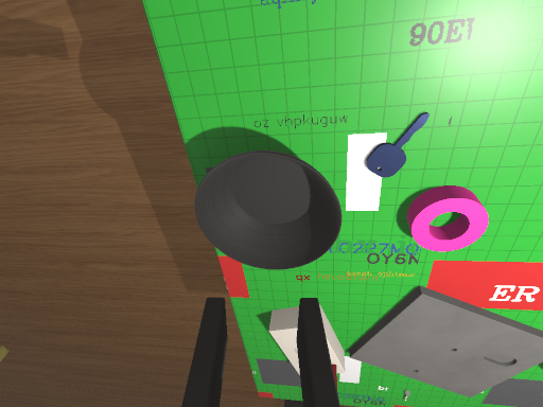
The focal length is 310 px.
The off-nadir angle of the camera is 37 deg.
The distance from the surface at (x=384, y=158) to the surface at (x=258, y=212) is 5.0 in.
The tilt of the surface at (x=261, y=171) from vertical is 90 deg.
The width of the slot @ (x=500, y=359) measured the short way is 0.8 in.
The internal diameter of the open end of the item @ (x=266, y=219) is 4.7 in.
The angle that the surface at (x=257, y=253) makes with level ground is 65 deg.
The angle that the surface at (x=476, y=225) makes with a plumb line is 90 deg.
